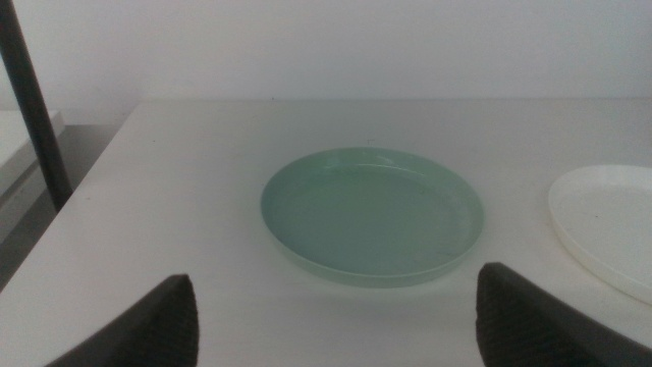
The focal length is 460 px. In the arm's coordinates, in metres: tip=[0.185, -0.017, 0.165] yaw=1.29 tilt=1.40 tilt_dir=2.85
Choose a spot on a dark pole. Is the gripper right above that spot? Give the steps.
Dark pole: at (30, 102)
Going straight down, the gripper lands: below the image
Offset right in the image ≈ -0.236 m
Offset up in the image ≈ 0.266 m
Image right, in the arm's axes = (cos(yaw), sin(yaw)) = (cos(1.29), sin(1.29)) = (0.277, 0.961)
Image up, in the arm's axes = (-sin(yaw), cos(yaw)) = (-0.961, 0.277)
Move = offset right × image right + offset up × image up = -0.236 × (0.277, 0.961) + 0.266 × (-0.961, 0.277) = (-0.321, -0.153) m
New position = tip + move = (0.185, -0.017) + (-0.321, -0.153) = (-0.136, -0.170) m
Length of the move = √((-0.321)² + (-0.153)²) = 0.356 m
Lined up (within 0.02 m)? 0.356 ≥ 0.02, so no
